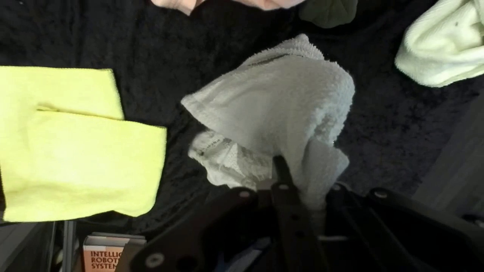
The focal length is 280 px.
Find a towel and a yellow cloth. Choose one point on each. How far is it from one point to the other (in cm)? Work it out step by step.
Towel: pixel (271, 108), depth ≈ 16.7 cm
Yellow cloth: pixel (83, 157), depth ≈ 35.4 cm
Difference across the image ≈ 22.5 cm
Depth difference = 35.4 - 16.7 = 18.7 cm
Distance = √(difference across the image² + depth difference²) = √(22.5² + 18.7²) = 29.3 cm
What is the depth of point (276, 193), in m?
0.123
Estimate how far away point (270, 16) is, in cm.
31.7
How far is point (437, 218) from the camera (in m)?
0.104
